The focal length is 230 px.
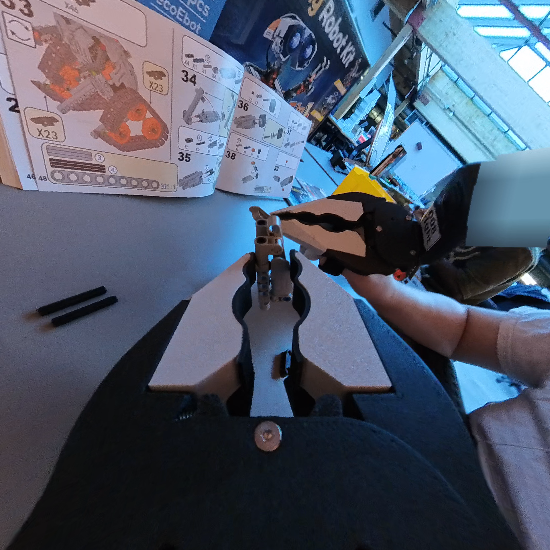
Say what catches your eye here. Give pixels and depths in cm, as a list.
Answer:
- grey brick assembly (269,267): 14.1 cm
- grey table (89,238): 15.7 cm

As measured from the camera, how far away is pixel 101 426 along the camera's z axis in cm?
5.6

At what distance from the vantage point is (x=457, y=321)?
36.7 centimetres

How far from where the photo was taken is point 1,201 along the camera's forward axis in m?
0.136

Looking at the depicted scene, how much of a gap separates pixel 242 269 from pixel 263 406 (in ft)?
0.367

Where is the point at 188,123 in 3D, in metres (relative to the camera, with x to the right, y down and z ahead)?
(-0.076, -0.133, 0.203)

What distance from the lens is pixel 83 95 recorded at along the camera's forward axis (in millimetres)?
154

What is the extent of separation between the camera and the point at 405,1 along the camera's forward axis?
14.646ft

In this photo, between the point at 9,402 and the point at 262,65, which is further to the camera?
the point at 262,65

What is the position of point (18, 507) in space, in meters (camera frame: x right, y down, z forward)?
(-0.093, 0.085, 0.084)

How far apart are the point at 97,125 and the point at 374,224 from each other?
0.245 m

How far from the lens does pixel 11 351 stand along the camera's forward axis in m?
0.105

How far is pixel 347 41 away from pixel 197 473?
419 millimetres

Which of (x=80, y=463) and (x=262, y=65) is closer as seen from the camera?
(x=80, y=463)

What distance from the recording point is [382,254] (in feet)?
0.742

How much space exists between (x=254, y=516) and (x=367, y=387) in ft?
0.127

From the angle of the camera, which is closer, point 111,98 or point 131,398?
point 131,398

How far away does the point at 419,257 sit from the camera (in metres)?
0.237
